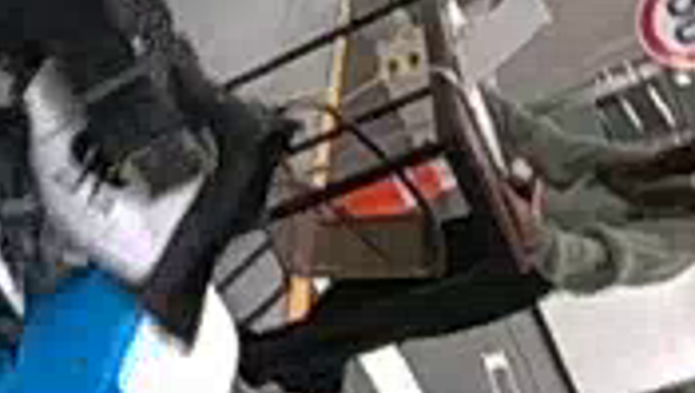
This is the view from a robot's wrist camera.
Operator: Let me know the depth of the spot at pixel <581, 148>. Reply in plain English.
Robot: Maybe 212 centimeters.
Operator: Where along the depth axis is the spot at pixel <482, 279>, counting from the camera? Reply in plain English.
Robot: Close to 199 centimeters.
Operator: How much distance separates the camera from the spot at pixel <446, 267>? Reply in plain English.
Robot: It's roughly 215 centimeters from the lens.
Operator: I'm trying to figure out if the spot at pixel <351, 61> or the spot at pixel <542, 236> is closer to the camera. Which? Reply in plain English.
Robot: The spot at pixel <542, 236>, by the look of it.
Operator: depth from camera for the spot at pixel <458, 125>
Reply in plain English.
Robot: 174 centimeters or so.
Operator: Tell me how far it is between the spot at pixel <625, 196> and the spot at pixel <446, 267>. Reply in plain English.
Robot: Close to 44 centimeters.
